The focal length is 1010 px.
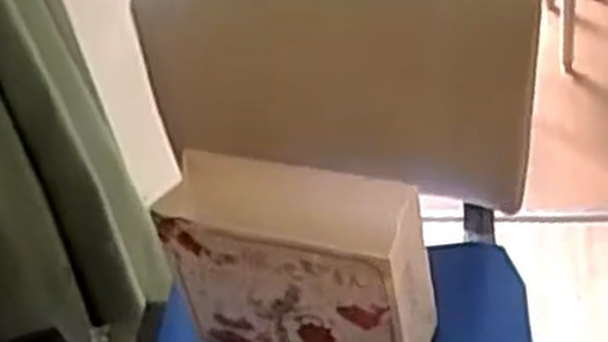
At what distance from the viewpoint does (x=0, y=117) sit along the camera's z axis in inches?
59.73

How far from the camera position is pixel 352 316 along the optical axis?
1.03 m

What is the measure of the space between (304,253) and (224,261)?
0.323 ft

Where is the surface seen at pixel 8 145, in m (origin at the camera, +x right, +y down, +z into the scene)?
(-0.415, -0.033, 1.546)

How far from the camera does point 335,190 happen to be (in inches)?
41.29

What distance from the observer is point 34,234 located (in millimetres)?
1641

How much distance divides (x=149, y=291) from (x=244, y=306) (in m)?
0.73

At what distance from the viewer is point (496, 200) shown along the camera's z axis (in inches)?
47.61

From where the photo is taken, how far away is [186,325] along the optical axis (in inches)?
44.16

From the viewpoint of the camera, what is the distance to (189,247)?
3.459 ft

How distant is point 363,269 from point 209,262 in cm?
17.5

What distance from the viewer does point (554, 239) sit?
175.1 cm

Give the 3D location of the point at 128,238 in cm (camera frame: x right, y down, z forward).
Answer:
(-27.7, 11.0, 169.4)

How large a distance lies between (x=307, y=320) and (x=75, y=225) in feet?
2.31

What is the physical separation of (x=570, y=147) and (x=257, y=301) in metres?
1.07

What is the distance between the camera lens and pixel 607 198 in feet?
6.36

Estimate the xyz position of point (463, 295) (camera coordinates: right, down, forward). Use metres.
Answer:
(0.180, 0.141, 1.133)
